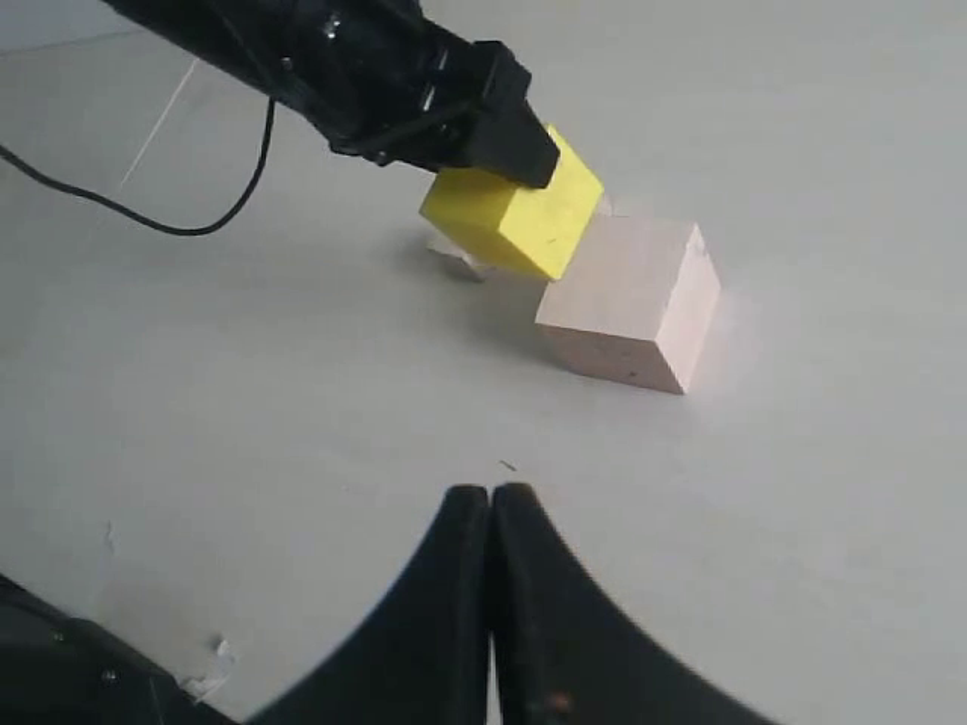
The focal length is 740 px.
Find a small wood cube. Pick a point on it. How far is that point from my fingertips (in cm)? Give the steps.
Where the fingertips would meet: pixel (491, 542), depth ≈ 12.0 cm
Small wood cube: pixel (626, 317), depth ≈ 43.1 cm
Ahead = object depth - fingertip depth = 43.1 - 12.0 = 31.1 cm
Right of the fingertips ≈ 8.2 cm
Down from the fingertips ≈ -4.3 cm
Straight-line distance = sqrt(ahead^2 + right^2 + down^2) = sqrt(31.1^2 + 8.2^2 + (-4.3)^2) = 32.4 cm
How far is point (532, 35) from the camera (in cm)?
70.8
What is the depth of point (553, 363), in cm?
53.2
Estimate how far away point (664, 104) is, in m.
0.600
